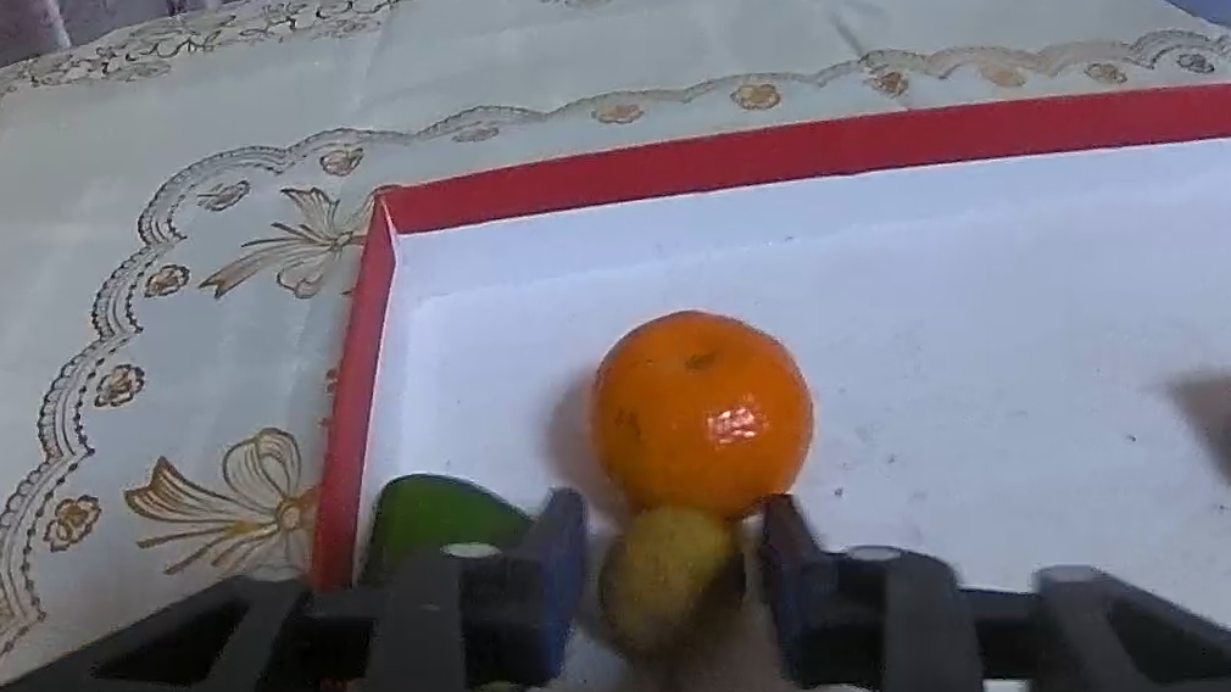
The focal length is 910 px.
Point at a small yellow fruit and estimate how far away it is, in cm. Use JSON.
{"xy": [673, 562], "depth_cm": 14.8}
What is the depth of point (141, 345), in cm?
23.7
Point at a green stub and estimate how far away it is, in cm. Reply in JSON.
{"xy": [422, 512], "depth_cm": 14.6}
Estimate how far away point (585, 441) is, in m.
0.200
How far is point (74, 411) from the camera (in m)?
0.216
